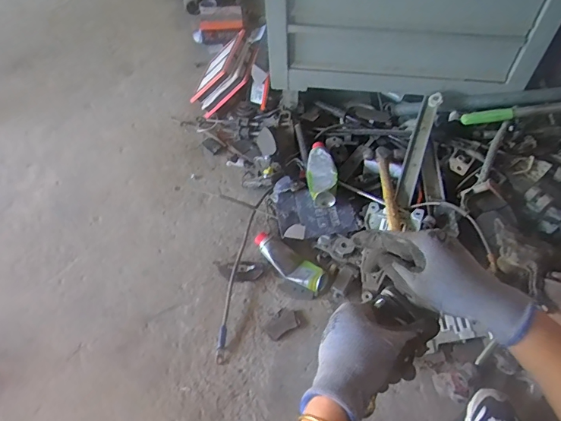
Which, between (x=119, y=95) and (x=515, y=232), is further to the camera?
(x=119, y=95)

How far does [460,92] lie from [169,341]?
981 mm

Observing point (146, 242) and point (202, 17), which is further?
point (202, 17)

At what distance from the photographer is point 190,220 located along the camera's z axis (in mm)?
1139

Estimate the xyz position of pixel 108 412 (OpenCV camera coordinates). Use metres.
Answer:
(-0.350, 0.410, 0.871)

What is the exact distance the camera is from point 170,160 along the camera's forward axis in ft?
4.13

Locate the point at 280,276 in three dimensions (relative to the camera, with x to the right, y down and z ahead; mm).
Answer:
(1, 159, 1018)

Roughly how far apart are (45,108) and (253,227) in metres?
0.81

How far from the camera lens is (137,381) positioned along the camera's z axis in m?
0.90

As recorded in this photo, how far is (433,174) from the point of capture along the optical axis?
1.05 meters

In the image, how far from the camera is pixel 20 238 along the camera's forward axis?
1.12 metres

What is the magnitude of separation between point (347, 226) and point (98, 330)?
24.39 inches

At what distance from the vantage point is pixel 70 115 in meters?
1.35

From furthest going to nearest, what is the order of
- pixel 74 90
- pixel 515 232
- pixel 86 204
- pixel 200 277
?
pixel 74 90, pixel 86 204, pixel 200 277, pixel 515 232

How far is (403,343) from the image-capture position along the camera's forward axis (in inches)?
15.33

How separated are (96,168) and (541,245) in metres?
1.17

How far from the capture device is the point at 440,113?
1.17 metres

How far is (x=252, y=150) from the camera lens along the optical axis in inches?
48.67

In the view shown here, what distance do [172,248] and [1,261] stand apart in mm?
427

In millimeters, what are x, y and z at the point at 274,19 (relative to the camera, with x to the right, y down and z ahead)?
(-15, -476, 1060)

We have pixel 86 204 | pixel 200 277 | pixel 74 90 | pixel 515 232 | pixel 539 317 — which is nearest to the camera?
pixel 539 317

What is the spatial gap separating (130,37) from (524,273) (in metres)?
1.51
